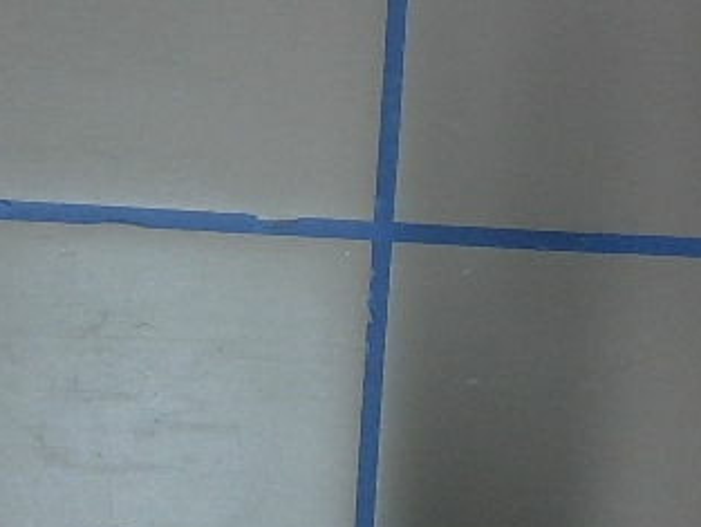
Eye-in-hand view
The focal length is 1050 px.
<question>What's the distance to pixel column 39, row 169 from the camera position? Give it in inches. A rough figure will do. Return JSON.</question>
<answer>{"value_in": 21}</answer>
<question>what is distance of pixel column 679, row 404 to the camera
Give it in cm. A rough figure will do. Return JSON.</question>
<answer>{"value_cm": 53}</answer>
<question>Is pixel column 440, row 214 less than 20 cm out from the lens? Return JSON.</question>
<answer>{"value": false}</answer>
